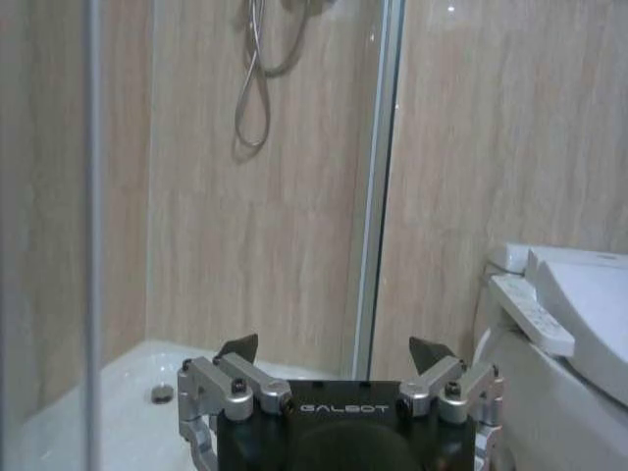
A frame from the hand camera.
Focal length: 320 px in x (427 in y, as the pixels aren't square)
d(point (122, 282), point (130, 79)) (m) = 0.523
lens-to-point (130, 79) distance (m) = 1.084
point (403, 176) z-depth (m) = 1.143
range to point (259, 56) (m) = 1.153
